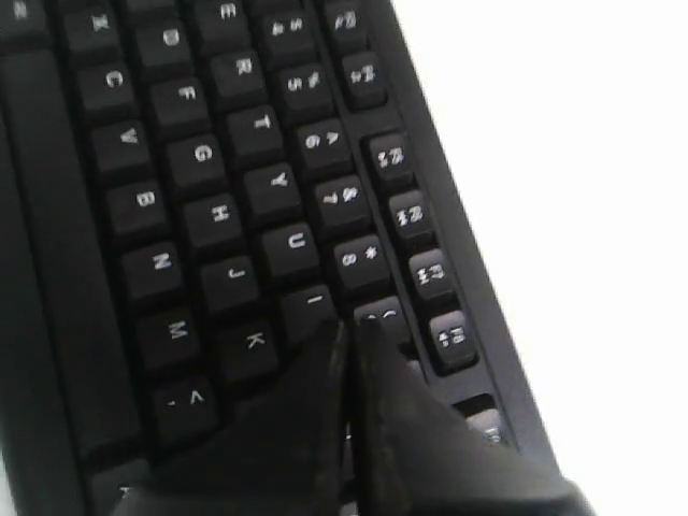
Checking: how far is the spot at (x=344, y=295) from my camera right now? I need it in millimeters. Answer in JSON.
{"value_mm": 152}
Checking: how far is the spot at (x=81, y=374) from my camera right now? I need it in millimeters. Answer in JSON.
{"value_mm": 139}
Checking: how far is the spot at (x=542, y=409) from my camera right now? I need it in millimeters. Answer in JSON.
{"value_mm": 179}
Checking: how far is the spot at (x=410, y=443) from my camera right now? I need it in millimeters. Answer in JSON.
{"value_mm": 66}
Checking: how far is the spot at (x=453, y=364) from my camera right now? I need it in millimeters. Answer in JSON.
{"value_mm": 151}
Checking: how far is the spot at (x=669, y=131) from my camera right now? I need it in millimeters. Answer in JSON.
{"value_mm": 215}
